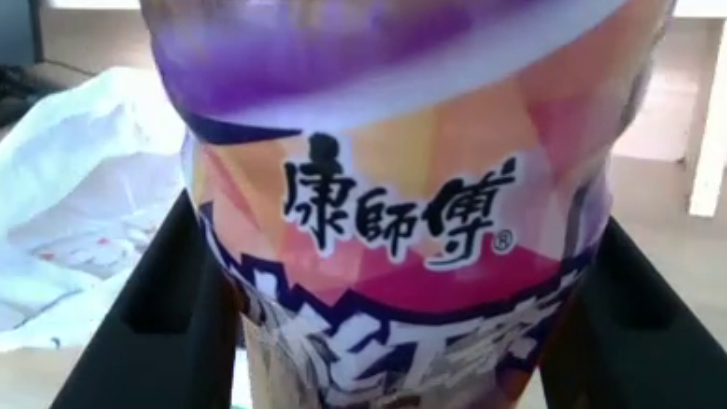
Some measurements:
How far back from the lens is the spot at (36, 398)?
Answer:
0.371 m.
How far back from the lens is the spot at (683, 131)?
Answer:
0.570 m.
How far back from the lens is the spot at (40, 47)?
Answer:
0.693 m.
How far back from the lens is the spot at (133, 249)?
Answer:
0.497 m.
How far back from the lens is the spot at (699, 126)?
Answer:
0.504 m.
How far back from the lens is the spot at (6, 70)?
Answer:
0.886 m.
